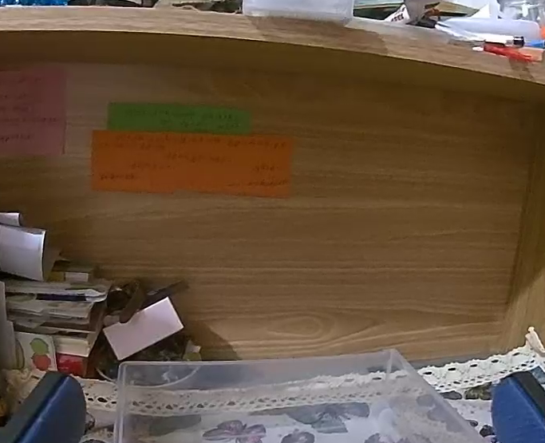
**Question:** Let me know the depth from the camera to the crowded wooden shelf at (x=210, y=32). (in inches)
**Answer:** about 10.6in

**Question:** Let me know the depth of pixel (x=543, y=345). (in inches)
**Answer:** about 21.0in

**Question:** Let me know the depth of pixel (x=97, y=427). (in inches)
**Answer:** about 15.7in

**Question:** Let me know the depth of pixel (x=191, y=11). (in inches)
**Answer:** about 10.4in

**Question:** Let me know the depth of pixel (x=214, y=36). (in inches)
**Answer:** about 10.7in

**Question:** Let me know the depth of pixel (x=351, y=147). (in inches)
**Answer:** about 21.0in

